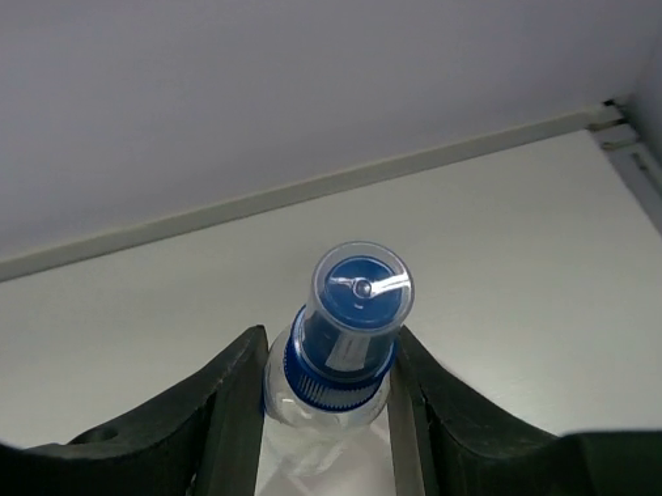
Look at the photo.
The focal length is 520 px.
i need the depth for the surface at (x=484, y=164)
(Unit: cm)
roughly 52 cm

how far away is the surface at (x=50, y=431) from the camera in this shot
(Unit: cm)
roughly 42 cm

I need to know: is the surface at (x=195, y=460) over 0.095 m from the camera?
no

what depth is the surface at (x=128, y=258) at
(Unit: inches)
roughly 20 in

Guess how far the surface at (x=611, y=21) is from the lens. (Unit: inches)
roughly 18 in

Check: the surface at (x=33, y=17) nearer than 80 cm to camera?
yes

